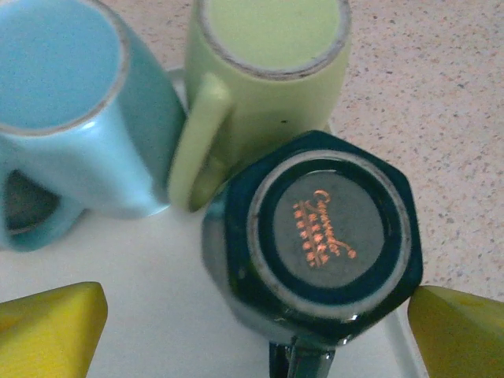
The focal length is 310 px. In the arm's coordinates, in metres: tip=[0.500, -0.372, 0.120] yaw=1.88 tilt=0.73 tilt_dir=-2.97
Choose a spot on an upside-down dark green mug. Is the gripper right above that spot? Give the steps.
Upside-down dark green mug: pixel (315, 237)
Spot straight below the gripper: (256, 301)
Gap right in the picture ~ 0.015 m
Gap up in the picture ~ 0.018 m
Picture right, in the arm's axes = (cos(yaw), sin(yaw)) = (cos(1.88), sin(1.88)) = (-0.304, 0.953)
Picture up, in the arm's axes = (-sin(yaw), cos(yaw)) = (-0.953, -0.304)
Move = gap right * picture right + gap up * picture up = 0.015 * (-0.304, 0.953) + 0.018 * (-0.953, -0.304) = (-0.022, 0.009) m
New position = tip + move = (0.500, -0.372) + (-0.022, 0.009) = (0.478, -0.363) m
Length of the move = sqrt((-0.022)**2 + 0.009**2) = 0.024 m
Lined up (within 0.02 m)? 0.024 >= 0.02, so no
